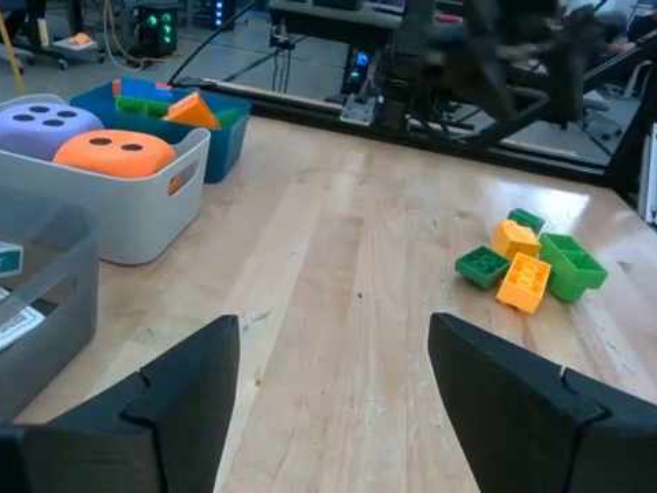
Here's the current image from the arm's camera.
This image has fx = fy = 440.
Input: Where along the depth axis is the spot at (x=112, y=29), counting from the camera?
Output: 2.818 m
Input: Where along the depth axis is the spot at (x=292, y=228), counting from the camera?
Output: 0.459 m
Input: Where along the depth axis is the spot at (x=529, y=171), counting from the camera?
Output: 0.720 m
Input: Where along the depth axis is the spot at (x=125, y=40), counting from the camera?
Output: 2.846 m
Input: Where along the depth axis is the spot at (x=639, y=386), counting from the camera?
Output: 0.355 m
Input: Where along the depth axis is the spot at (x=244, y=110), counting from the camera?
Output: 0.543 m
